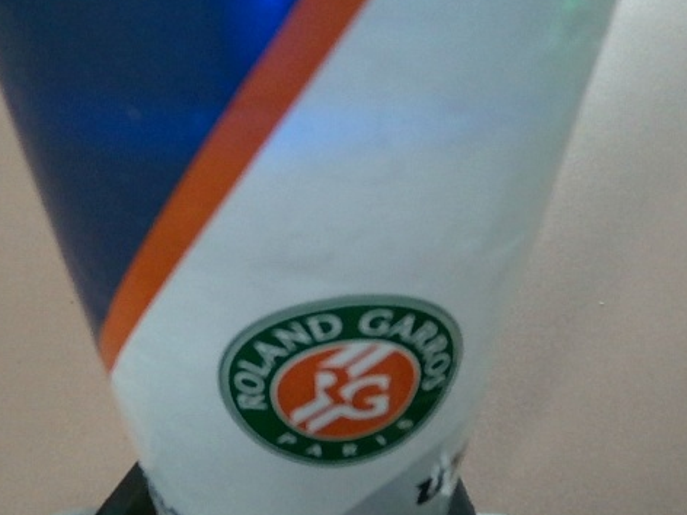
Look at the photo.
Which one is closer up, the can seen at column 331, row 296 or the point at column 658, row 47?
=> The can seen at column 331, row 296.
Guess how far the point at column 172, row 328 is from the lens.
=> 6.4cm.
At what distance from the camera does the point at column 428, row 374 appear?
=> 7.5cm.
